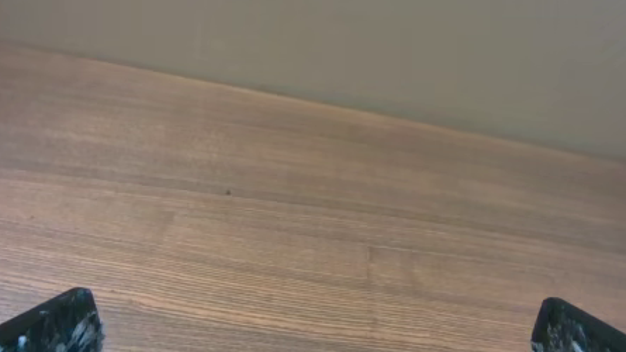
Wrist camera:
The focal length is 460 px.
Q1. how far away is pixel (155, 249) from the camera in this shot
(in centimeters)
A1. About 34.1 centimeters

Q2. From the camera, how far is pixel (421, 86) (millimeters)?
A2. About 625 millimeters

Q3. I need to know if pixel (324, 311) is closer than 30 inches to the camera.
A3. Yes

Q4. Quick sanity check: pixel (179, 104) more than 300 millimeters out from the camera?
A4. Yes

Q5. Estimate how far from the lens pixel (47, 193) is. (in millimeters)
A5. About 368 millimeters

